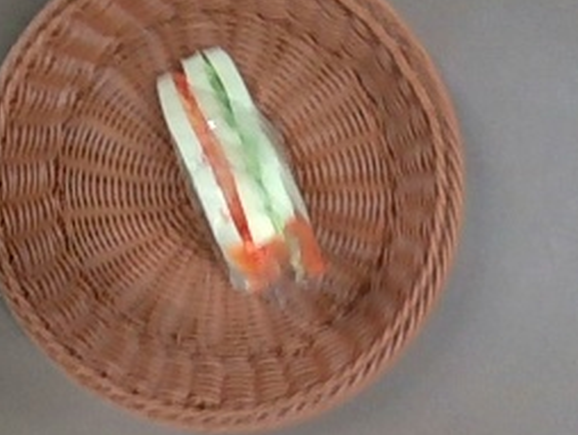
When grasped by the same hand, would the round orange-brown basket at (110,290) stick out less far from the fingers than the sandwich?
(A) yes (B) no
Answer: (B)
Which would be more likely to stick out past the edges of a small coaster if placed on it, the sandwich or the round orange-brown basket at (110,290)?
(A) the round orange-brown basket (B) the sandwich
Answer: (A)
